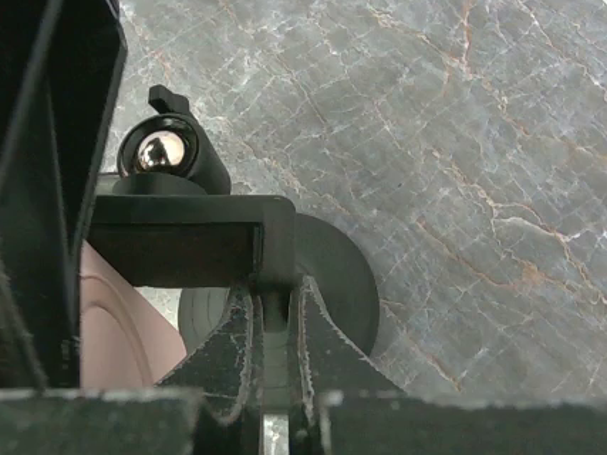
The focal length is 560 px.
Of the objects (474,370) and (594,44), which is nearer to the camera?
(474,370)

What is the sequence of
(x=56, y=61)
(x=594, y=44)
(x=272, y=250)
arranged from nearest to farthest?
1. (x=56, y=61)
2. (x=272, y=250)
3. (x=594, y=44)

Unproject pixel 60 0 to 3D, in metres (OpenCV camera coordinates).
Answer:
(-0.042, -0.040, 0.095)

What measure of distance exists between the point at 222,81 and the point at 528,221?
0.22m

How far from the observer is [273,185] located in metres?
0.35

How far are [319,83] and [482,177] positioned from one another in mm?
121

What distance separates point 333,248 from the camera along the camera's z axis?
0.32 meters

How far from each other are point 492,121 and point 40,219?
29.8cm

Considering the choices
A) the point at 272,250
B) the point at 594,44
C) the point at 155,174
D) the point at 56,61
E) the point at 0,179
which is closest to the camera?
the point at 0,179

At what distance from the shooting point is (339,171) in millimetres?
341

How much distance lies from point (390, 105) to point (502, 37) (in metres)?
0.09

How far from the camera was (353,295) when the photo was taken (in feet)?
1.01

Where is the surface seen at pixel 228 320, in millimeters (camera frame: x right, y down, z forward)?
(-15, 19, 114)

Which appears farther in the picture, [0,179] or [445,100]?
[445,100]

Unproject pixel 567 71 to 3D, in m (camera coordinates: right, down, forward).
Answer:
(0.161, -0.095, 0.339)

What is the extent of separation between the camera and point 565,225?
0.31 metres

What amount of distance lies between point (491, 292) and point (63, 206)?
253 millimetres

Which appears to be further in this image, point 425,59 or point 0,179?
point 425,59

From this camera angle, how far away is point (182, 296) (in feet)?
1.05

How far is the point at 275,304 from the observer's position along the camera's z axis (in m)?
0.13

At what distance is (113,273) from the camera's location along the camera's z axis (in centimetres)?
14.9

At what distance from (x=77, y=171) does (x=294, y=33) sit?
308 millimetres

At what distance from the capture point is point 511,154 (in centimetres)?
32.7
